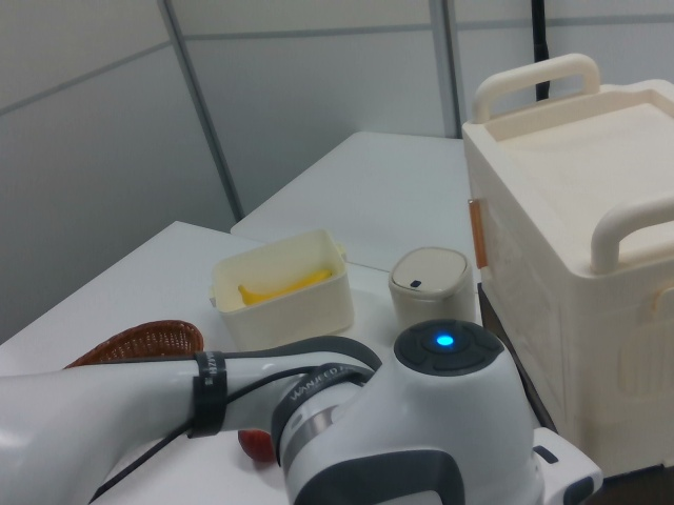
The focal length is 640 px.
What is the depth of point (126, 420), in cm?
43.5
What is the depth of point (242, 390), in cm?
49.1
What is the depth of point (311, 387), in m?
0.470
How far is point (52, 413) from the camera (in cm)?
37.4
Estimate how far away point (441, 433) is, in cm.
40.3
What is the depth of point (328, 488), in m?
0.398
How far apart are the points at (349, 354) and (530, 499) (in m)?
0.167
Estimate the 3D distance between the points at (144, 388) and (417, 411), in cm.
19.3
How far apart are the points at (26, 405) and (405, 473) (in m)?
0.230
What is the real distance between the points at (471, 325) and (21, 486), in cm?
28.9
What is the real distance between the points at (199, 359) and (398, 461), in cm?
17.8
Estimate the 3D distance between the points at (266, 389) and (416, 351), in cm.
14.2
